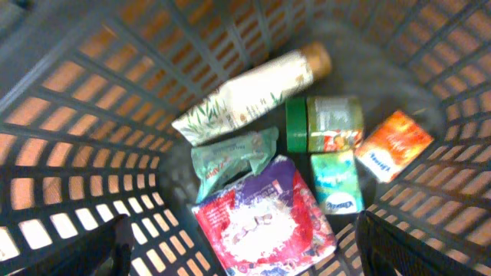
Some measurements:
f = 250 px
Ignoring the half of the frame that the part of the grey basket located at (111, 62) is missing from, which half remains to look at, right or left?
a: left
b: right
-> a
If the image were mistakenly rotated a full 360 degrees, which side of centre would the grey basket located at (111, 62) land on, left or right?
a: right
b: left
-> b
